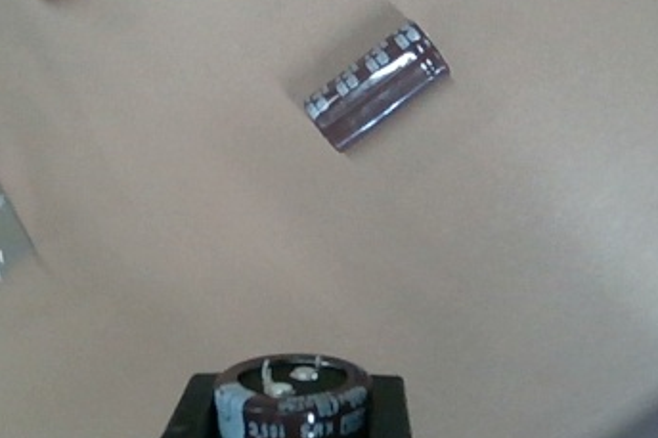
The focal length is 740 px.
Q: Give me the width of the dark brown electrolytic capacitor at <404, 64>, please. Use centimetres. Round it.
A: 3 centimetres
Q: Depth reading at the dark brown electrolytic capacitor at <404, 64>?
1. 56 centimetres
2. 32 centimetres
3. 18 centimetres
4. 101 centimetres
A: 2.
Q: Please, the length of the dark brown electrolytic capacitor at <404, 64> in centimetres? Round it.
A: 6 centimetres
